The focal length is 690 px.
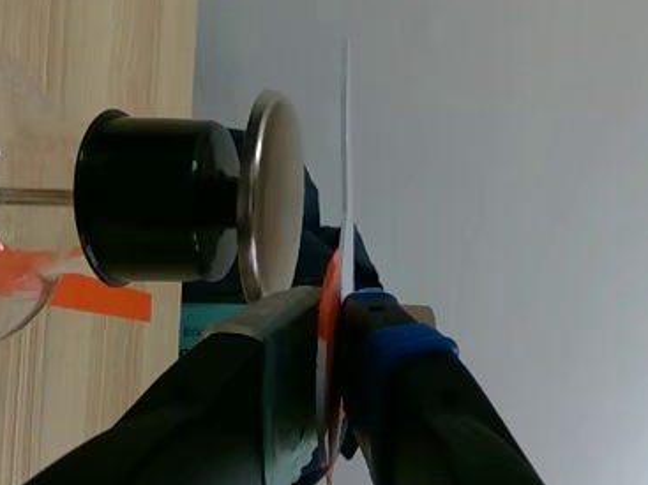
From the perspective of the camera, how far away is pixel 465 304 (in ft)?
3.803

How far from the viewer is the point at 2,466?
31.8 cm

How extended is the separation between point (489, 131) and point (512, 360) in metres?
0.447

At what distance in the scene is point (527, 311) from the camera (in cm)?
114.7

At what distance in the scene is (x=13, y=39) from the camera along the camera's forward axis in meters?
0.336

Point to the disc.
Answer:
(346, 143)

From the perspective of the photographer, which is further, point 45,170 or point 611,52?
point 611,52

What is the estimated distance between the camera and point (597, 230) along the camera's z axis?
3.432 ft

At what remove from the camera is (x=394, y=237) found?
1105 millimetres

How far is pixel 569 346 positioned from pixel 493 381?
0.522 feet

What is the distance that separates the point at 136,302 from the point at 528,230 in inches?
29.31

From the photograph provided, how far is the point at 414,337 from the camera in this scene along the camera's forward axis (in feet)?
0.337

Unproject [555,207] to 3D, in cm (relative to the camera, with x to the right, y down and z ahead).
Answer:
(35.6, -5.5, 103.7)

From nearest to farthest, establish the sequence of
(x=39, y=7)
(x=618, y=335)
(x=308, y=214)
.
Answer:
(x=39, y=7) → (x=308, y=214) → (x=618, y=335)

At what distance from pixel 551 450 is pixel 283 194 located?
4.383ft

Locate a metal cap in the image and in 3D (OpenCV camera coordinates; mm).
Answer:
(271,196), at (-11, -9, 148)

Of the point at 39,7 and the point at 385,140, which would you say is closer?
the point at 39,7

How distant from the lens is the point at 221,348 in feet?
0.323

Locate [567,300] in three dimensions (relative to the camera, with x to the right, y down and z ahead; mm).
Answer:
(410, 98, 1124)
